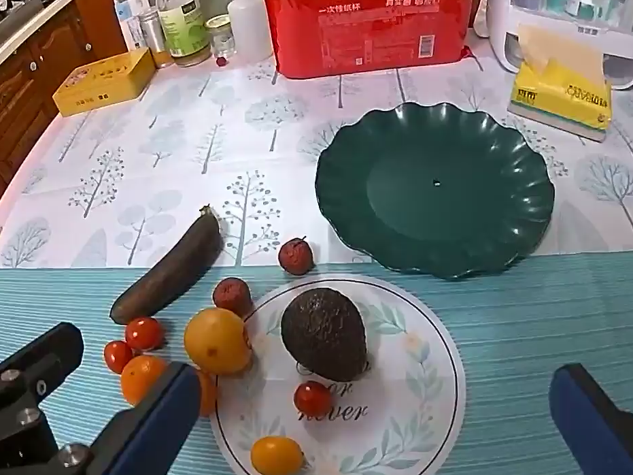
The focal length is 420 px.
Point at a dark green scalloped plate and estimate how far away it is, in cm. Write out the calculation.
Location: (440, 189)
Endpoints: (316, 171), (552, 207)
Size in pixels = √((552 − 316)² + (207 − 171)²) = 239 px
True size ≈ 23.7 cm
Depth = focal length × true size / size in pixels = 420 × 23.7 / 239 = 41.6 cm
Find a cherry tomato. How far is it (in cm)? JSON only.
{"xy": [145, 330], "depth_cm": 30.6}
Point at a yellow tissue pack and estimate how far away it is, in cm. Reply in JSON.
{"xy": [568, 94], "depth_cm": 45.1}
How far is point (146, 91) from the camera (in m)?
0.579
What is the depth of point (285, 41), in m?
0.503
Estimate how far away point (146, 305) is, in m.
0.324
